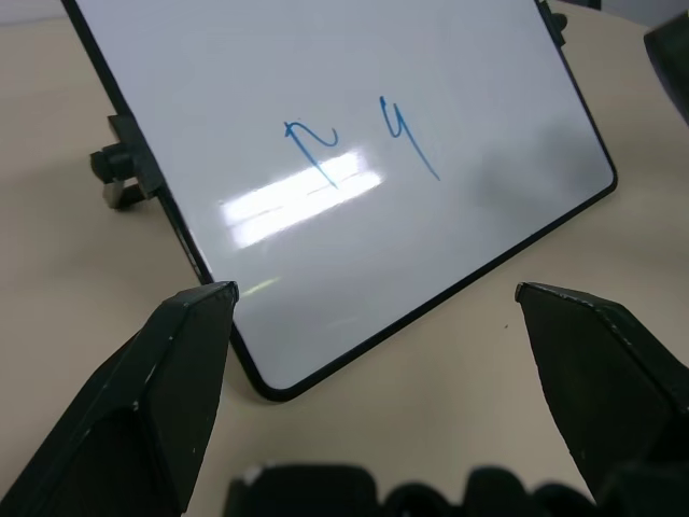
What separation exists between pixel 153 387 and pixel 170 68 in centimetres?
17.0

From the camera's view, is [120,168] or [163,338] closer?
[163,338]

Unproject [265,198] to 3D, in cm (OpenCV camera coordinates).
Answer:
(-3.6, -2.9, 19.7)

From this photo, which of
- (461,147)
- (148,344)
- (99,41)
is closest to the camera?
(148,344)

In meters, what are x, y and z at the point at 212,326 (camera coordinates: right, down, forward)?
(-0.027, 0.014, 0.087)

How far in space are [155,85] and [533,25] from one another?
246 millimetres

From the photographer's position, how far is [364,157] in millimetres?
220

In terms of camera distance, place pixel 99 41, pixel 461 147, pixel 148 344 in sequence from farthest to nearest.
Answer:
pixel 461 147, pixel 99 41, pixel 148 344

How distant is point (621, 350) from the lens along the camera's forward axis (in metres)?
0.067

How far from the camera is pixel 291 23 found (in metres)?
0.212

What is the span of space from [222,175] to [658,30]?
0.201 meters

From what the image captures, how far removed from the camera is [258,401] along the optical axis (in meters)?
0.189

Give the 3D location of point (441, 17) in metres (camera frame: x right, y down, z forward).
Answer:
(0.059, -0.145, 0.250)

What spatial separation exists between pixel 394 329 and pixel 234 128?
0.404 ft

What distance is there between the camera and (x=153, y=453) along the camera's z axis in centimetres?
6.1

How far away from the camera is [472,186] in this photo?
0.245 meters

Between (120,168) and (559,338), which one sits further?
(120,168)

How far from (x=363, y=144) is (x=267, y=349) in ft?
0.374

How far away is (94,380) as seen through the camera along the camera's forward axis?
0.205ft

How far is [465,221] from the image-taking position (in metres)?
0.240

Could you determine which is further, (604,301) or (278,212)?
(278,212)

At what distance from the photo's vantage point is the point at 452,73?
24.9 centimetres
